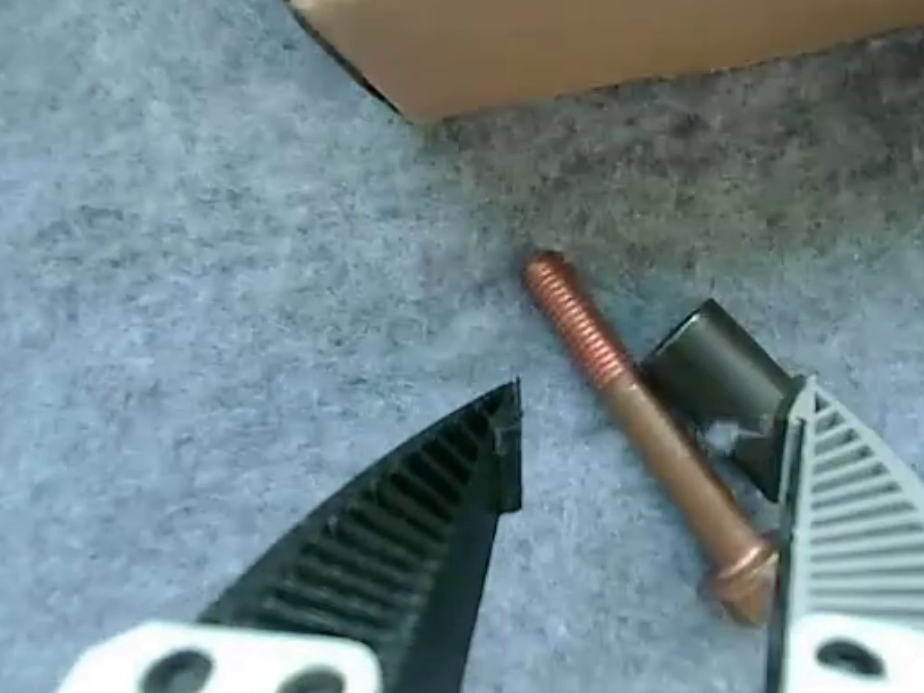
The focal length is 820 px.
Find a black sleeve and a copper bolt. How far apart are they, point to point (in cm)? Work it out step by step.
Black sleeve: pixel (719, 370), depth ≈ 13.4 cm
Copper bolt: pixel (619, 394), depth ≈ 14.0 cm
Gap in the image plane ≈ 1.6 cm
Depth gap = 14.0 - 13.4 = 0.6 cm
Total distance = sqrt(gap in the image plane^2 + depth gap^2) = sqrt(1.6^2 + 0.6^2) = 1.7 cm
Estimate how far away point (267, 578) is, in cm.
8.5
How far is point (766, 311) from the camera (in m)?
0.146
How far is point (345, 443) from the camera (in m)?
0.150
